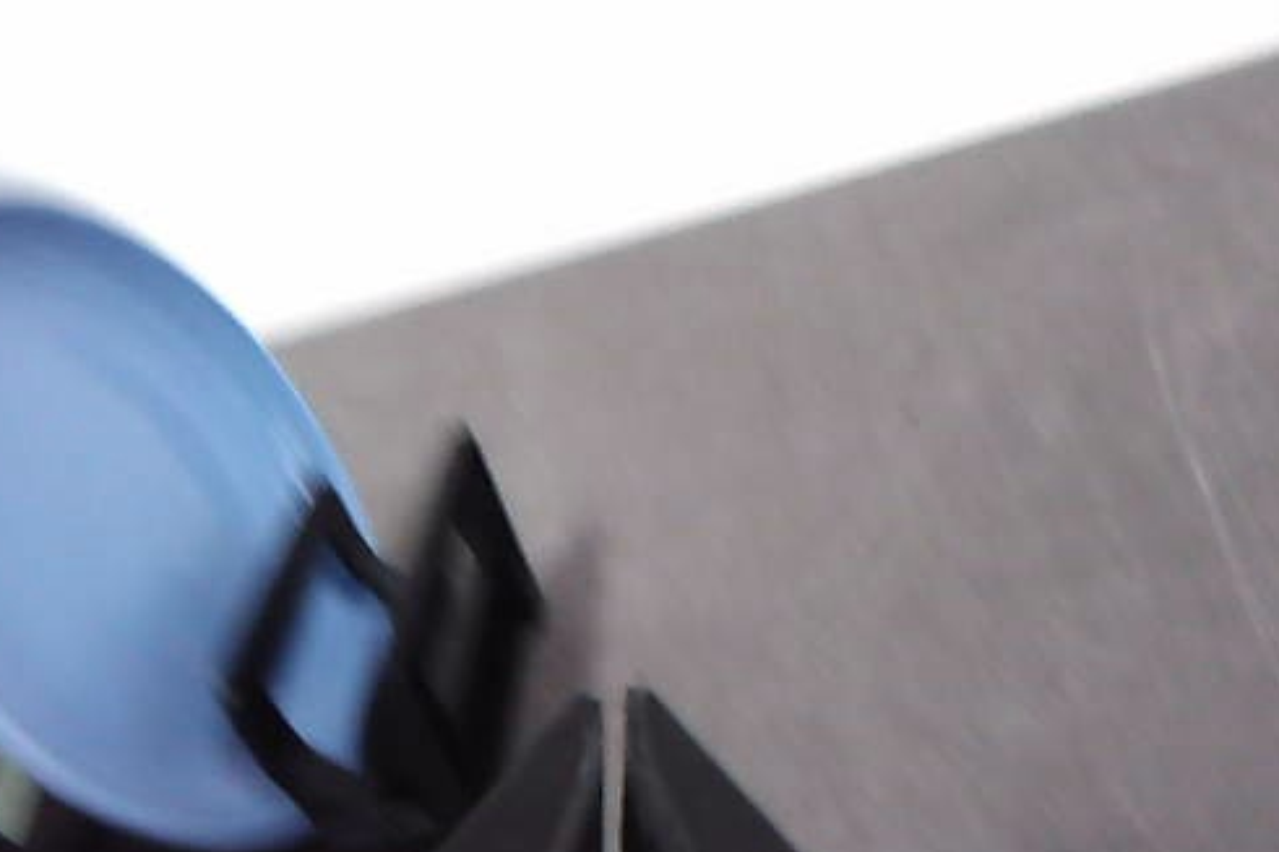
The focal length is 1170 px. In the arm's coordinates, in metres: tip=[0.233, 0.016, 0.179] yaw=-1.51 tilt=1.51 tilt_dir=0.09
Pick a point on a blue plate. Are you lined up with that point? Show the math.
Blue plate: pixel (82, 517)
Where the gripper would land if it went straight down: below the picture
Gap right in the picture ~ -0.176 m
Gap up in the picture ~ 0.207 m
Picture right, in the arm's axes = (cos(yaw), sin(yaw)) = (cos(-1.51), sin(-1.51)) = (0.061, -0.998)
Picture up, in the arm's axes = (-sin(yaw), cos(yaw)) = (0.998, 0.061)
Move = gap right * picture right + gap up * picture up = -0.176 * (0.061, -0.998) + 0.207 * (0.998, 0.061) = (0.196, 0.188) m
Goal = tip + move = (0.233, 0.016) + (0.196, 0.188) = (0.429, 0.204) m
Length of the move = sqrt(0.196**2 + 0.188**2) = 0.272 m
Lined up (within 0.02 m)? 0.272 >= 0.02, so no
